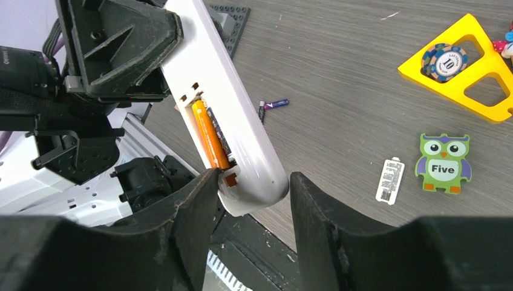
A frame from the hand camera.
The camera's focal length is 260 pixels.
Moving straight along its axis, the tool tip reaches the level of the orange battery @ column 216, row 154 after 0.8cm.
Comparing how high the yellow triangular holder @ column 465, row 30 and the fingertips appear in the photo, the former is higher.
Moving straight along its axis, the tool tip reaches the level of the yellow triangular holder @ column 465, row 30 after 22.6cm.
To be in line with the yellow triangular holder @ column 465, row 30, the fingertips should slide 25.3cm right.
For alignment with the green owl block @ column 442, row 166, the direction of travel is right.
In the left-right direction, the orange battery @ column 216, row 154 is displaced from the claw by 2.0cm left.
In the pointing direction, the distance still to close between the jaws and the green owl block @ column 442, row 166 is 9.4cm.
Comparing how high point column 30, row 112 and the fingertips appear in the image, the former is higher.
